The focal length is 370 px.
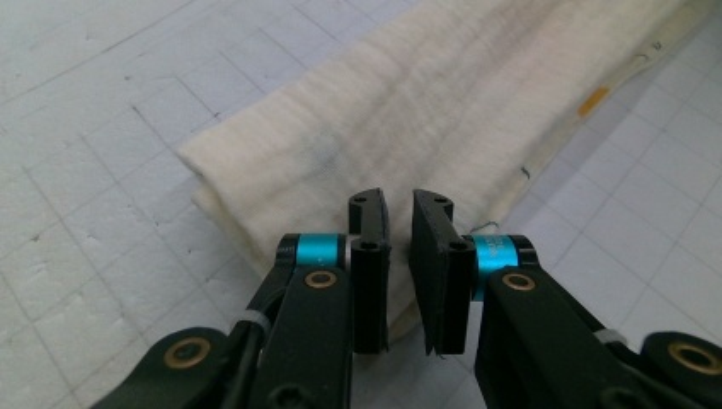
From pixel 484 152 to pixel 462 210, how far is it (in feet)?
0.080

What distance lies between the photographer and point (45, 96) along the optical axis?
0.446 ft

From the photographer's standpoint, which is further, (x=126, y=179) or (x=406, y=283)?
(x=126, y=179)

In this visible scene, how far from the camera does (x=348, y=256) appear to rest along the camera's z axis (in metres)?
0.079

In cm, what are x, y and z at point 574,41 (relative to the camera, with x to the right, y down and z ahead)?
(8.9, -6.8, 15.3)

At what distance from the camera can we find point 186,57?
14.6 cm

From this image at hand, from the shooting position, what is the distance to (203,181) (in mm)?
104

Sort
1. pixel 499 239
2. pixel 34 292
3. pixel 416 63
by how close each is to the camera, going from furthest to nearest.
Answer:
pixel 416 63 > pixel 34 292 > pixel 499 239

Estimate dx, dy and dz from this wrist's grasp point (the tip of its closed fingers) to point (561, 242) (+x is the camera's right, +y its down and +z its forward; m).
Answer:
(0.056, 0.005, 0.006)

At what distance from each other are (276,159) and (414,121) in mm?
48

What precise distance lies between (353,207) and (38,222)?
10.2 cm

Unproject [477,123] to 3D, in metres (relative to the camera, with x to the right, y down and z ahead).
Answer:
(0.040, -0.028, 0.126)

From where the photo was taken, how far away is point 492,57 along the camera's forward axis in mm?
140

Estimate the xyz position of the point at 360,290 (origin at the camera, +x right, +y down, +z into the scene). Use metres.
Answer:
(0.000, 0.018, 0.076)

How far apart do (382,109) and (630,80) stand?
10.9cm

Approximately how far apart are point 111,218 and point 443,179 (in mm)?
106

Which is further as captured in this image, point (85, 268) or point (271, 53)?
point (271, 53)

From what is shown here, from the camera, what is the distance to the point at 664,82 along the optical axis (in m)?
0.151

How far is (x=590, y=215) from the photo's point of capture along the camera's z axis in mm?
125

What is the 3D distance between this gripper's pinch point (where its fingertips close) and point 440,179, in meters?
0.021

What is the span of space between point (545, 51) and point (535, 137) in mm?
40

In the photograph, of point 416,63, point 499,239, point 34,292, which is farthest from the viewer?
point 416,63

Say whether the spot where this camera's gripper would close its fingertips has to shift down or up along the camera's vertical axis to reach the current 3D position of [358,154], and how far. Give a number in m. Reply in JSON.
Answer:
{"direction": "up", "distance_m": 0.023}

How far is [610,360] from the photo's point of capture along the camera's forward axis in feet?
0.167

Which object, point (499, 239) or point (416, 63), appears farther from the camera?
point (416, 63)

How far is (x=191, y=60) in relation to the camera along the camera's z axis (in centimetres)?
14.6

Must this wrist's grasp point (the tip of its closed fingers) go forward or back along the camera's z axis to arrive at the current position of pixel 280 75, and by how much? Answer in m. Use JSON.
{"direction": "forward", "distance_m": 0.031}
